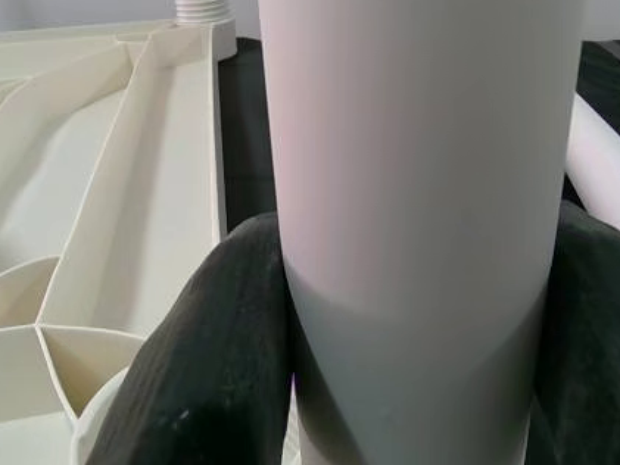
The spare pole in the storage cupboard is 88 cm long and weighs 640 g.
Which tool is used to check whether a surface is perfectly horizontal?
A spirit level.
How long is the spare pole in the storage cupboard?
The spare pole is 88 cm long.
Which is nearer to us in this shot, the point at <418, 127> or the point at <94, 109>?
The point at <418, 127>.
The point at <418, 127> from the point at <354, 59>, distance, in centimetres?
0.9 centimetres.
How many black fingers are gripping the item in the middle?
Two black fingers are gripping it.
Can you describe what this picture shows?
A smooth white cylinder is held between dark gripper fingers, with a cream-coloured ribbed plastic piece on the left and dark material behind.
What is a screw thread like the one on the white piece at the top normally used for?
It is used to screw one part firmly onto another.
